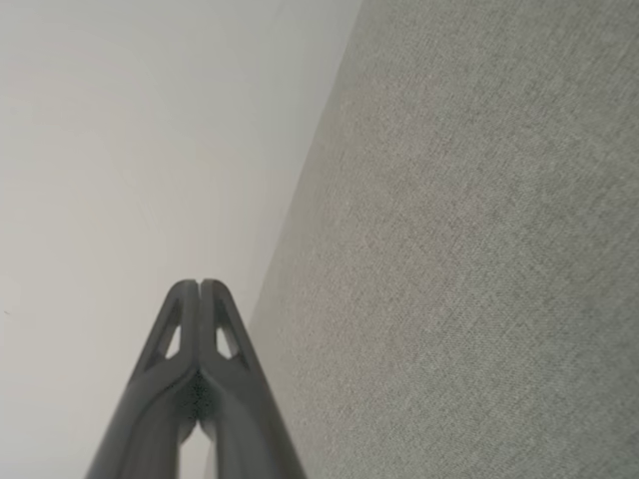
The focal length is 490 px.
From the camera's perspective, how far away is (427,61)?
0.255 meters

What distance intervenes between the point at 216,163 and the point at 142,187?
3.98 inches

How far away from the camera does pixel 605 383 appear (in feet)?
0.534

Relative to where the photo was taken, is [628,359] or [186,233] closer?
[628,359]

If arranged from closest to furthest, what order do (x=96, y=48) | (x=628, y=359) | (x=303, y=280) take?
(x=628, y=359) < (x=303, y=280) < (x=96, y=48)

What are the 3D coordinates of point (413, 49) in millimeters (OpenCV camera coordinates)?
(48, -98, 267)

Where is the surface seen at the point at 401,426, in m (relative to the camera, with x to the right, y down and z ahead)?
(0.035, 0.084, 0.242)

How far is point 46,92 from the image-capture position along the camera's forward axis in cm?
49.9

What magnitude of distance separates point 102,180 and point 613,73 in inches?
21.54

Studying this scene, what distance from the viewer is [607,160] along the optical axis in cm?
16.7

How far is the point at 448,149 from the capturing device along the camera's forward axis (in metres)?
0.232

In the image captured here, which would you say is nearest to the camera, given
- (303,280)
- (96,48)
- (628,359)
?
(628,359)

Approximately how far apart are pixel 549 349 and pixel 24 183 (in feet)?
1.894

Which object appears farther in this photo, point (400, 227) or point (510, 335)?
point (400, 227)

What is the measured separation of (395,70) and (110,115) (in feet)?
1.270

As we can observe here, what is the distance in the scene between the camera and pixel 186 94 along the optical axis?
21.93 inches

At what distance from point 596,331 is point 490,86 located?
0.100m

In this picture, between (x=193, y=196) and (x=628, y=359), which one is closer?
(x=628, y=359)

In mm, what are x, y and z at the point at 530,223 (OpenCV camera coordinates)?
(70, -6, 189)

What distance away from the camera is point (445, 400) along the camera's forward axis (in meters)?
0.219

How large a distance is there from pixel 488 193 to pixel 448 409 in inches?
3.41

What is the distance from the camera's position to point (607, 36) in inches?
6.66

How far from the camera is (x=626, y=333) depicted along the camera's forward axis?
6.23 inches
